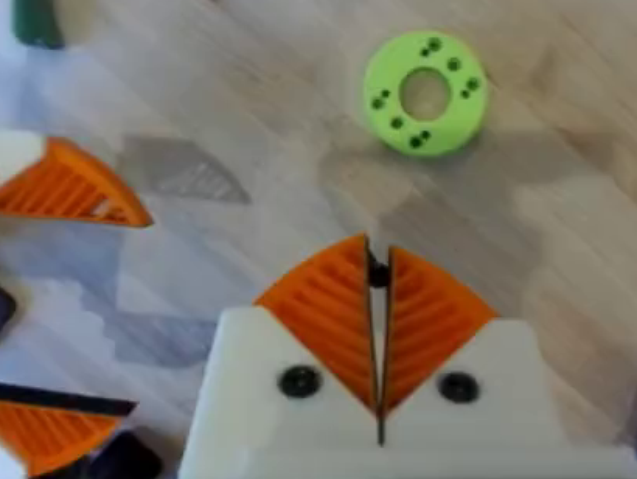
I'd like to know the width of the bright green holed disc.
Maybe 8.8 cm.
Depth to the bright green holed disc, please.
It's 40.1 cm away.
